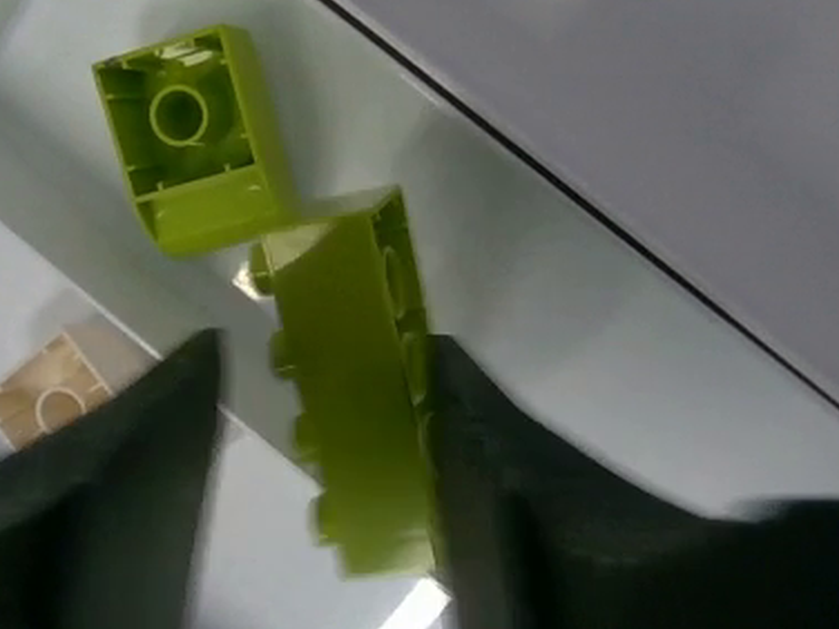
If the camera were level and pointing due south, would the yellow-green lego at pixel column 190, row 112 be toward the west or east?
east
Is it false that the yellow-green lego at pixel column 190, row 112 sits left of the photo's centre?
no
